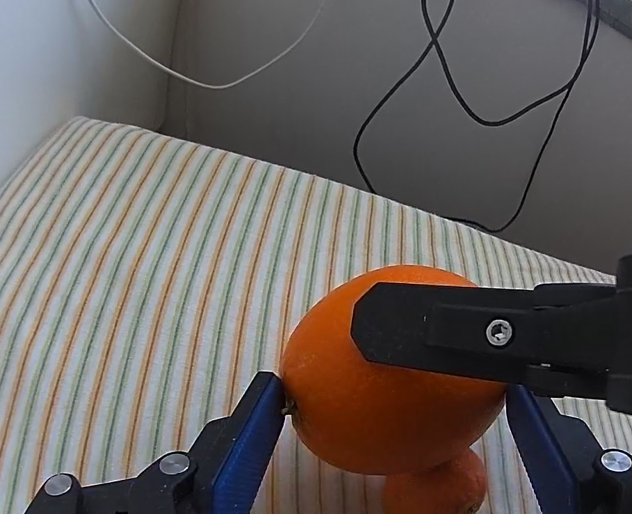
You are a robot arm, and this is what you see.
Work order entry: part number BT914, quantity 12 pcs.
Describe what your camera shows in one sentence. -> A three-fingered black and blue gripper holds an orange fruit, with another smaller orange one partly visible below it, over a striped cloth surface, with cables hanging against the wall behind.
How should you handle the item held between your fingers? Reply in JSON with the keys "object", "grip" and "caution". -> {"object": "orange fruit", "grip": "gentle but firm, with all fingers in contact", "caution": "avoid squeezing hard enough to bruise or split the skin"}
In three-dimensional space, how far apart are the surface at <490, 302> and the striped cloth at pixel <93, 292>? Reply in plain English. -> Best guess: 6.7 inches.
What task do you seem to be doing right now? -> I seem to be gripping a piece of fruit to pick it up or move it.
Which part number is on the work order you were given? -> BT914
